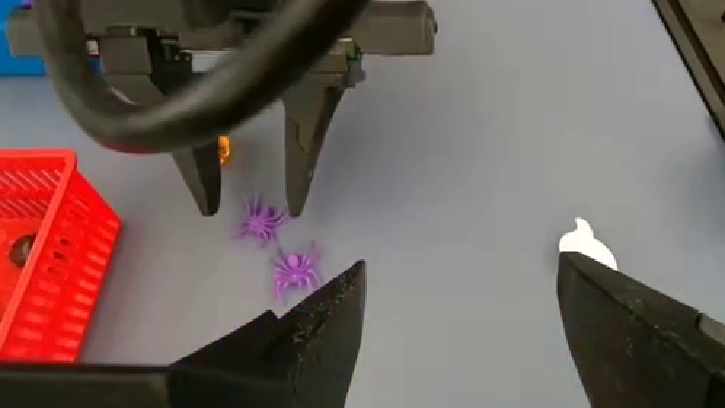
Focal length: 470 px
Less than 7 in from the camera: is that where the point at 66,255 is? no
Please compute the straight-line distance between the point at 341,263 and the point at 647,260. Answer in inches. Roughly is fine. 6 in
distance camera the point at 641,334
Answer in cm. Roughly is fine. 7 cm
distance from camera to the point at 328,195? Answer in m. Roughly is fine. 0.26 m
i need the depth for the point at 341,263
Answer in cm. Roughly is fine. 25 cm
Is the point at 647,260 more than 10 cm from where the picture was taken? yes
